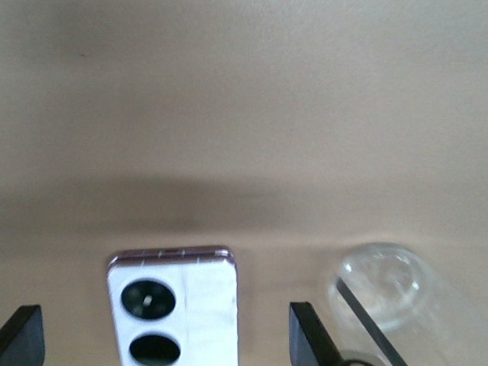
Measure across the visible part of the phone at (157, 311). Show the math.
Physical span ≈ 7.4 cm
Edge pixels: (113, 314), (237, 308)
Span in pixels = √((237 − 113)² + (314 − 308)²) = 124 px
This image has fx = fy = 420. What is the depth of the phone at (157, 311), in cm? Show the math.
Depth = focal length × physical span ÷ span in pixels = 420 × 7.4 ÷ 124 = 25.1 cm
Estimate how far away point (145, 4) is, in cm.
19.5
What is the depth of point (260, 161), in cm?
22.4
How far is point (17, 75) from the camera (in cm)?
20.6
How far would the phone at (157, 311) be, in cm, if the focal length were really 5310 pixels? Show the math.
Depth = focal length × physical span ÷ span in pixels = 5310 × 7.4 ÷ 124 = 316.9 cm
